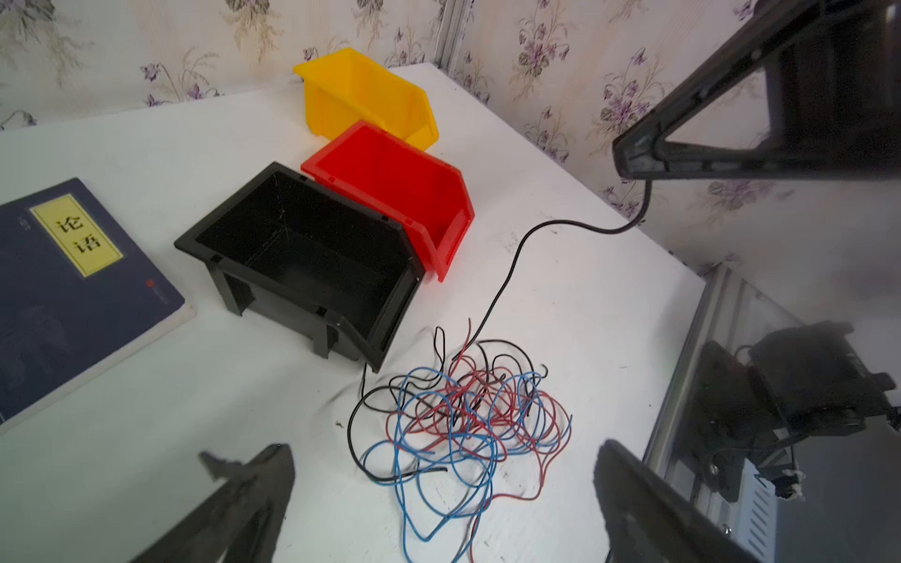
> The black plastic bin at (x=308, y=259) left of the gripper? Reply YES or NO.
YES
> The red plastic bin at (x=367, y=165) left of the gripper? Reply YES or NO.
YES
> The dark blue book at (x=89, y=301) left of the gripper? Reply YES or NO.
YES
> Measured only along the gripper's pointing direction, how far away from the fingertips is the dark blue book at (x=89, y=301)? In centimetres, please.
~16.1 centimetres
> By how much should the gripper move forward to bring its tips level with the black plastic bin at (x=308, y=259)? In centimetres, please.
~25.8 centimetres
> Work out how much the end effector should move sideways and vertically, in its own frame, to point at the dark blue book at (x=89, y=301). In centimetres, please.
29.3 centimetres left, then 4.6 centimetres down
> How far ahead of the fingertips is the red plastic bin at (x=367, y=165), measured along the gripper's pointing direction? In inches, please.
~14.6 inches
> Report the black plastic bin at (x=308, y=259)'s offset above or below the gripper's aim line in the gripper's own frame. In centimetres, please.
5.3 centimetres down
